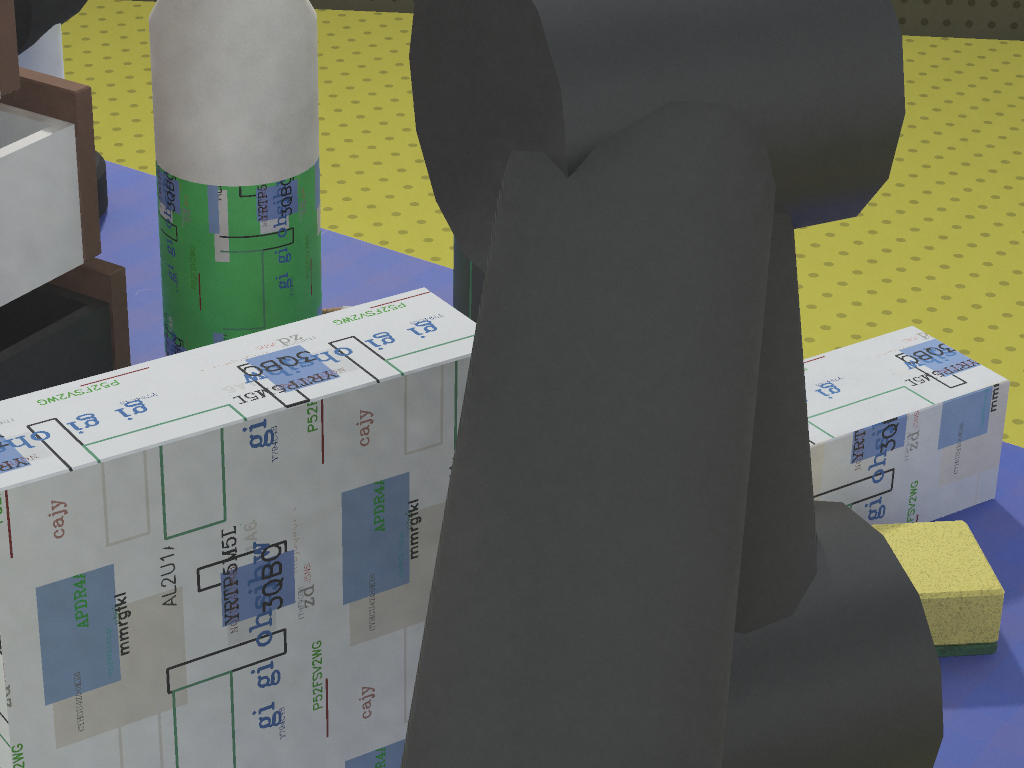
distant one of the point at (506, 109), the point at (864, 375): the point at (864, 375)
the point at (909, 457) z distance from camera: 1.28 m
depth order the point at (874, 320) vs the point at (990, 386) - farther: the point at (874, 320)
the point at (32, 46) or the point at (341, 348) in front: the point at (341, 348)
measured distance the point at (341, 348) to the point at (32, 46): 0.75 m
